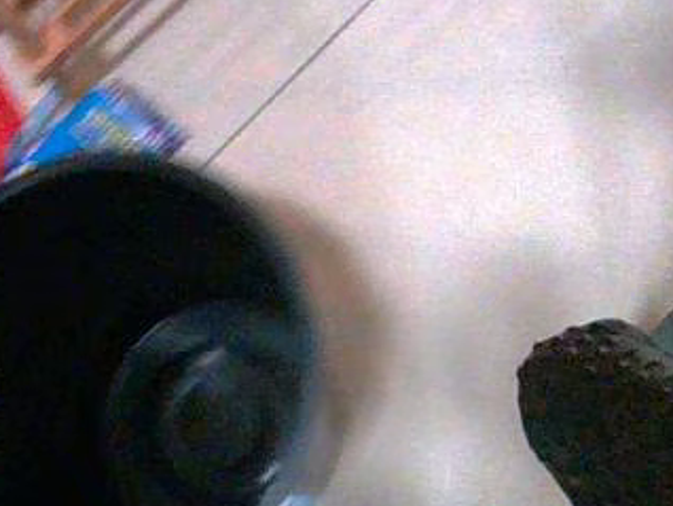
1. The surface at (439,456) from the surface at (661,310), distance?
About 18.8 cm.
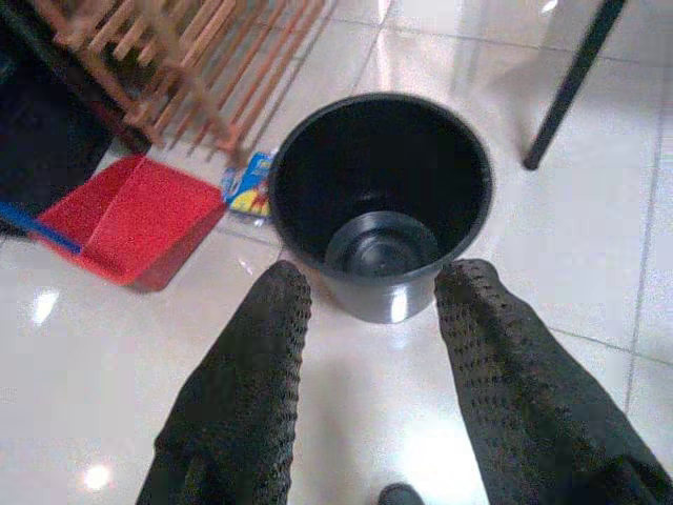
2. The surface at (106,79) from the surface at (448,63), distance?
About 65.0 cm.
